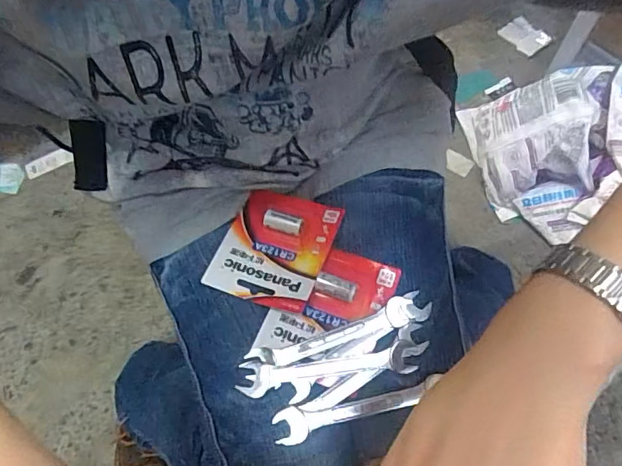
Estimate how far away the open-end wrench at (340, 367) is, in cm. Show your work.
Opposite edges: (246, 376), (422, 352)
True size across the view ~ 14.0 cm
Size in pixels = sqrt((422 - 246)**2 + (376 - 352)**2) = 178 px
Focal length ~ 500 px
Depth = focal length * true size / size in pixels = 500 * 14.0 / 178 = 39.3 cm
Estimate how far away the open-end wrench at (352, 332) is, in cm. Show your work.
Opposite edges: (263, 361), (430, 303)
True size across the view ~ 14.4 cm
Size in pixels = sqrt((430 - 263)**2 + (361 - 303)**2) = 177 px
Depth = focal length * true size / size in pixels = 500 * 14.4 / 177 = 40.7 cm
